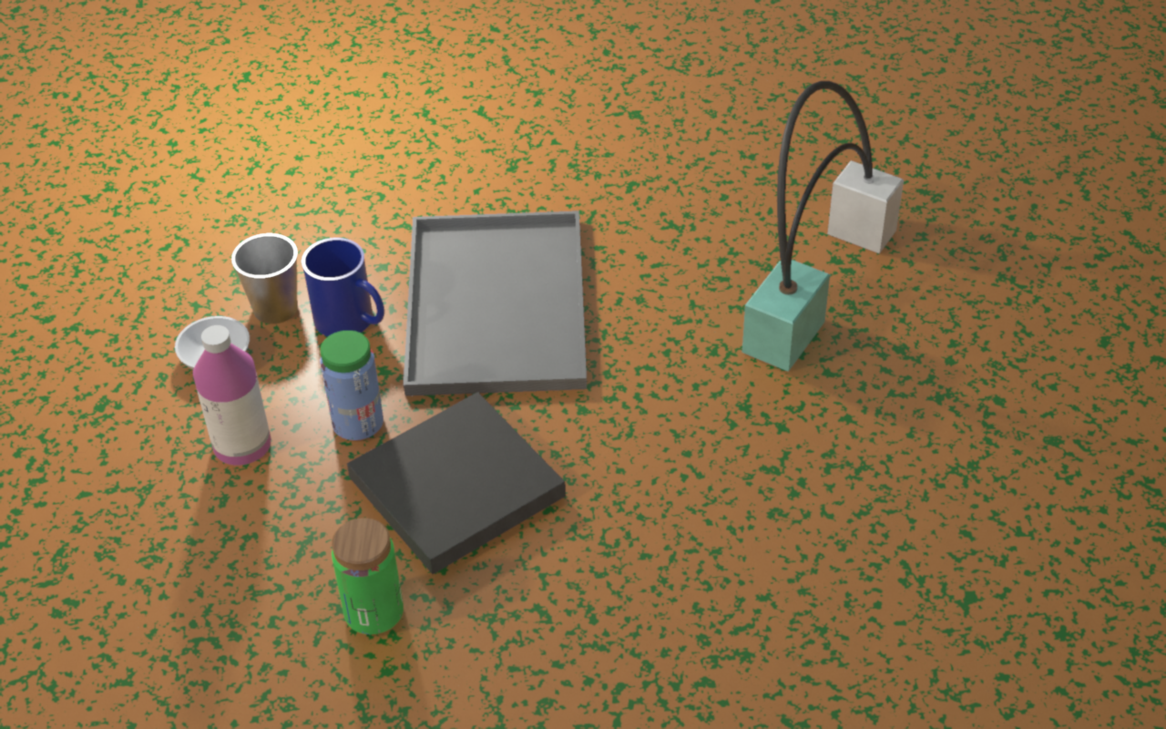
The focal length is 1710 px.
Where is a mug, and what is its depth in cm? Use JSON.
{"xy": [340, 287], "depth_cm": 205.0}
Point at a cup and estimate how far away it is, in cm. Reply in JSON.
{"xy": [269, 276], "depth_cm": 205.8}
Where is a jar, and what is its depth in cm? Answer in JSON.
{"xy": [367, 576], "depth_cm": 172.5}
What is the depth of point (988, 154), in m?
2.330
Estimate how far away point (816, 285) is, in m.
2.037
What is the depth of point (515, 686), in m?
1.755
